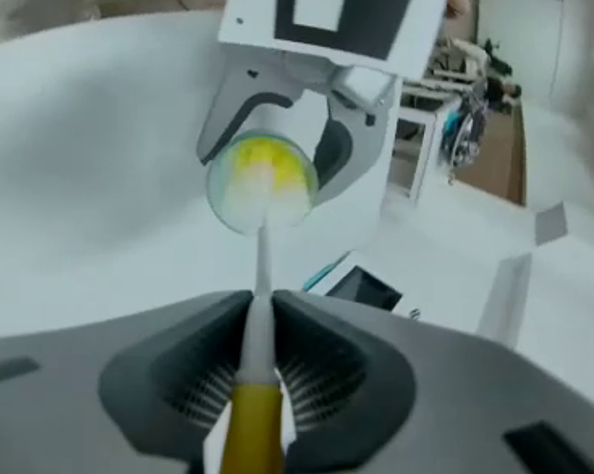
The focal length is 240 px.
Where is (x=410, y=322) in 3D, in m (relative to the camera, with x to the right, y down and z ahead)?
(0.038, 0.030, 0.082)

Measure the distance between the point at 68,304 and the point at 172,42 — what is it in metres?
0.357

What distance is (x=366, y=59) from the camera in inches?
3.24

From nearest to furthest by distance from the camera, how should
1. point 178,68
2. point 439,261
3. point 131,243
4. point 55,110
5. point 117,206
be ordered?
point 55,110
point 178,68
point 117,206
point 131,243
point 439,261

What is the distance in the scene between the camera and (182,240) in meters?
0.330

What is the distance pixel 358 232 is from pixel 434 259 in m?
0.770

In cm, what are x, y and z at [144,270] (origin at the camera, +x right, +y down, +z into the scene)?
(-21.1, 5.8, 31.3)

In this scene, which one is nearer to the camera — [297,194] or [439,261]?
[297,194]

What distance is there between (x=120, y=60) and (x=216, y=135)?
13.7cm

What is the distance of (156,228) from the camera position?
290mm

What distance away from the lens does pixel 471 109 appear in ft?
3.430

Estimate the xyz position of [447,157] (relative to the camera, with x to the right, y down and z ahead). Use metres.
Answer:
(0.794, -0.368, 1.148)

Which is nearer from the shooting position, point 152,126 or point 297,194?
point 297,194

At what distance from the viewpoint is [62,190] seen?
7.14 inches

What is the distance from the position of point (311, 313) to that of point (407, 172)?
1.848 meters

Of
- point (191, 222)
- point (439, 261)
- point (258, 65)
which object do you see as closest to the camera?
point (258, 65)

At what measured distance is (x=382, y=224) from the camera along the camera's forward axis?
1.541 meters

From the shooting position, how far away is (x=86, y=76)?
0.463 ft

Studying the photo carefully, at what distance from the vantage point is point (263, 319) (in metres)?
0.109

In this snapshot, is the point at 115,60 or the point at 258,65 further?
the point at 115,60

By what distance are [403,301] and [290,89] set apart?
0.665 m

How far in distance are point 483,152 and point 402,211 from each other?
1.555 m

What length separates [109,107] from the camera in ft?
0.566
